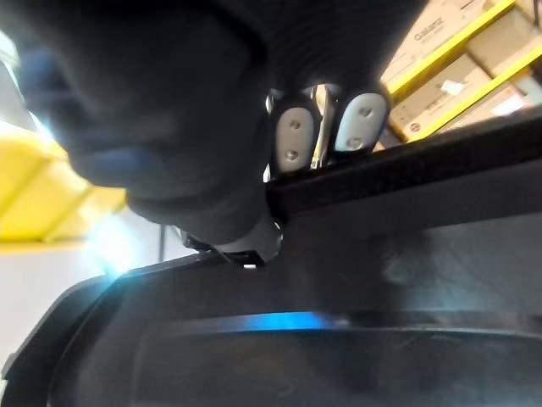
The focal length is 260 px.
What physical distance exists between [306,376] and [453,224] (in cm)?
10.0

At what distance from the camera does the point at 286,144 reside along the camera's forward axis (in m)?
0.103

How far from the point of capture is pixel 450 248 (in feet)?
0.382

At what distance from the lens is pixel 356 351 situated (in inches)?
4.68

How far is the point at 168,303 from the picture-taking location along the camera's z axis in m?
0.152

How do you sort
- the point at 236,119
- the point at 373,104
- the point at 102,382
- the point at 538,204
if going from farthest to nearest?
the point at 102,382, the point at 538,204, the point at 373,104, the point at 236,119

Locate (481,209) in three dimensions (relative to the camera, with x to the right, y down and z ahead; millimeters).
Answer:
(98, -1, 114)

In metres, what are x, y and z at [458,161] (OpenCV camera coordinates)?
(0.083, -0.022, 0.108)

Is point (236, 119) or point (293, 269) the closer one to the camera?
point (236, 119)

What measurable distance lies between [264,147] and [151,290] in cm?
12.4

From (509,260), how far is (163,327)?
0.578ft

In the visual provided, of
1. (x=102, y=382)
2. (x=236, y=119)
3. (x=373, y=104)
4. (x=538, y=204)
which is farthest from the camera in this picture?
(x=102, y=382)

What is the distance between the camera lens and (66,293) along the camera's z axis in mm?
154

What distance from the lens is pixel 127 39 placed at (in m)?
0.040

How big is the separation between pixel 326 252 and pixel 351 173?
0.040m

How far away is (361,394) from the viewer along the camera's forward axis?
11.8cm

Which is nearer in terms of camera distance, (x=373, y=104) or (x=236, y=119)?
(x=236, y=119)

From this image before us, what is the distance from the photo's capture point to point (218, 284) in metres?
0.140

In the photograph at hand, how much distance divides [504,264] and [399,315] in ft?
0.165

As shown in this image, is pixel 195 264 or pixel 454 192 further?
pixel 195 264

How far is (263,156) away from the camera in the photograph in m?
0.080

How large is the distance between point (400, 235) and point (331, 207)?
0.112ft

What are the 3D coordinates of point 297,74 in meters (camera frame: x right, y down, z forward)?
(0.009, -0.038, 0.069)
